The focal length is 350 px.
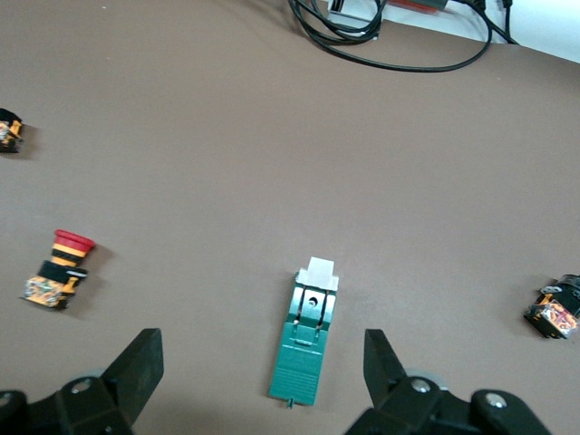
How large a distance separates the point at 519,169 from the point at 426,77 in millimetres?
172

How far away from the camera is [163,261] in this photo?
1.248 feet

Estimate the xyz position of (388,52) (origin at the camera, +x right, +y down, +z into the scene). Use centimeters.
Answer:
(13.4, -23.7, 48.9)

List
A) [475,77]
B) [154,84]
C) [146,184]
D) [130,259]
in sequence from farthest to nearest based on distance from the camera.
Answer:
[475,77] > [154,84] > [146,184] > [130,259]

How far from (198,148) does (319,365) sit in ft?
0.926

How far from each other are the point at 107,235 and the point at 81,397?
0.322m

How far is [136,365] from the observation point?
0.408 ft

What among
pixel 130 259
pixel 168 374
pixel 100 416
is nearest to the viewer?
pixel 100 416

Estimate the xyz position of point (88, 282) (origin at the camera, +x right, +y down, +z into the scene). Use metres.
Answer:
(-0.216, 0.064, 0.368)

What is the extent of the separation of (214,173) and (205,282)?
129mm

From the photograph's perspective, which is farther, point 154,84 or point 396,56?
point 396,56

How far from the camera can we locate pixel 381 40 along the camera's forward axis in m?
0.496

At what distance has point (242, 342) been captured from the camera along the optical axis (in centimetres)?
35.8

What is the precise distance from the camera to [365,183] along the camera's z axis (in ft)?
1.389

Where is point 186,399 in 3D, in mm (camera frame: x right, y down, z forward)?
(-103, 172, 338)

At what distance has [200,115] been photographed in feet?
1.449

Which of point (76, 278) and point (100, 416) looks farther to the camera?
point (76, 278)

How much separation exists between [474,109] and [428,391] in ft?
1.518

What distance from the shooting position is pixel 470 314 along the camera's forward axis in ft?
1.242

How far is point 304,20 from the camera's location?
0.483m

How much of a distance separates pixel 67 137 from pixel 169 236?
0.602 ft

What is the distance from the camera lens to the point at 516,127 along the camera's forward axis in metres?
0.461

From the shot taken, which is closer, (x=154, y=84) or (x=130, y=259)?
(x=130, y=259)
